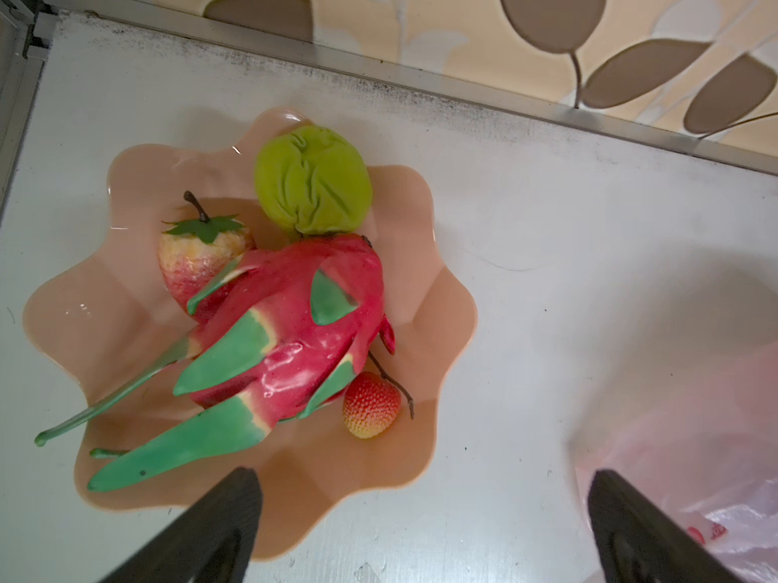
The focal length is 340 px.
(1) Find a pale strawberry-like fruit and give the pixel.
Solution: column 200, row 262
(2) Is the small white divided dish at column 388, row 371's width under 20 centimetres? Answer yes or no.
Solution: I'd need a view that shows the small white divided dish, and this one doesn't.
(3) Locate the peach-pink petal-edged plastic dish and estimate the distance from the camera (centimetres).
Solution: column 74, row 321, 19.3 centimetres
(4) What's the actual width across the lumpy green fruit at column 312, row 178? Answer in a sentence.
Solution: I'd say 6.5 centimetres.
